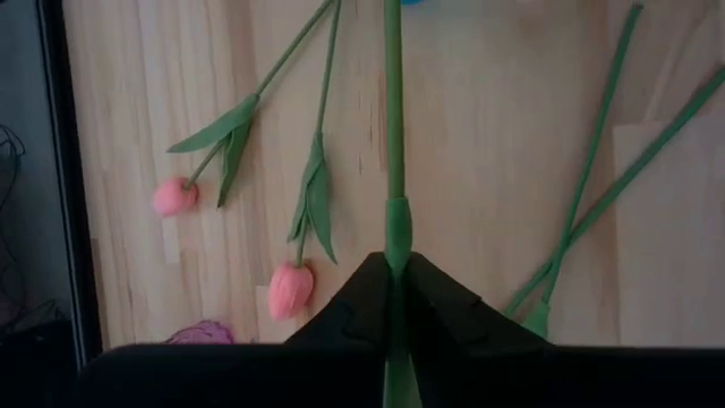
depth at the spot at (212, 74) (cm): 32.8
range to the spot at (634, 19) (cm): 19.2
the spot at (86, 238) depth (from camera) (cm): 43.2
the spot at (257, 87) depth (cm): 30.6
